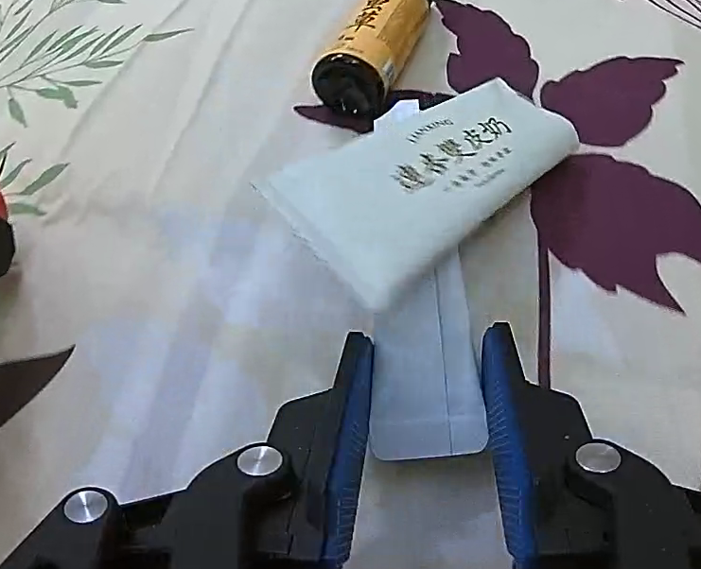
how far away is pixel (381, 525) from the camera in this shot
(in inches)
I'd say 4.6 inches.

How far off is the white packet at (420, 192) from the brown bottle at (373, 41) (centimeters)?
About 6.1 centimeters, straight-line.

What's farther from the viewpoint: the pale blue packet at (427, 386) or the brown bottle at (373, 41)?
Looks like the brown bottle.

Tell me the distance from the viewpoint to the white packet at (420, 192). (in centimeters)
13.5 centimeters.

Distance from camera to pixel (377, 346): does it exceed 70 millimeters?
yes

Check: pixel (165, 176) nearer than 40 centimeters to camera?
yes

